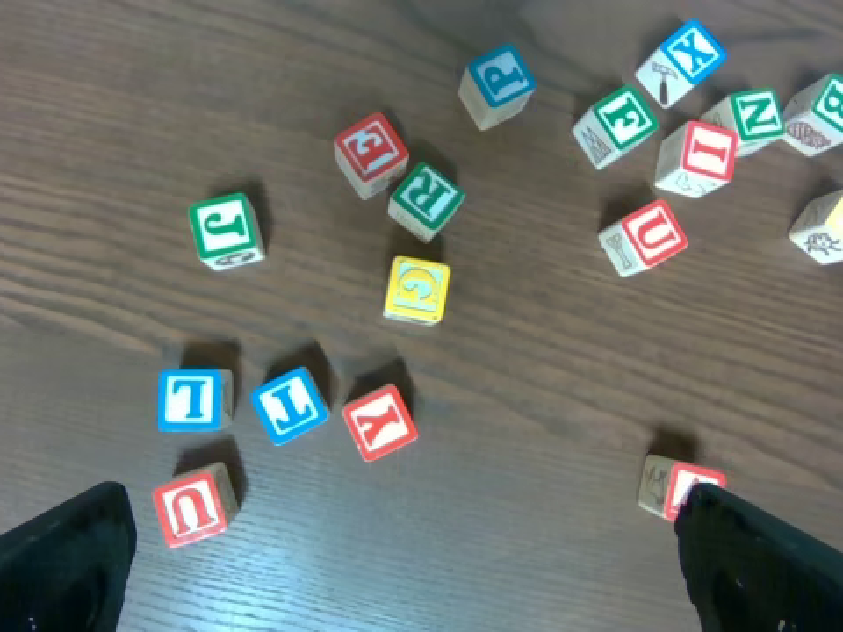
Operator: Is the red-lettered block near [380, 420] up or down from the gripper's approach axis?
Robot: Down.
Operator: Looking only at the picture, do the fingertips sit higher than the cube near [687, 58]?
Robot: No.
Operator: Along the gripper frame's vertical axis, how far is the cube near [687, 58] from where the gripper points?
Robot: Up by 6.2 cm.
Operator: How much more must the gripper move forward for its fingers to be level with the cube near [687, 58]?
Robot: 28.0 cm.
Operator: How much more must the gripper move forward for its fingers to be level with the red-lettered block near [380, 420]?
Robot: 16.4 cm.
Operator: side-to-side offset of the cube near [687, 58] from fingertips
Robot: Right by 16.2 cm.
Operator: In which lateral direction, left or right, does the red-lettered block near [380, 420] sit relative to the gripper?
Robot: Left.
